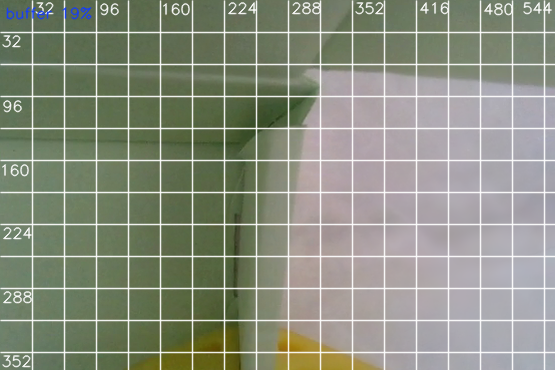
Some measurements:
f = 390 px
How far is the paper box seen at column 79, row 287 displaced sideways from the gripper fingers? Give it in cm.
3.7 cm to the left
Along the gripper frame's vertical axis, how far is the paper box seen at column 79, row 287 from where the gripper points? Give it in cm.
1.9 cm up
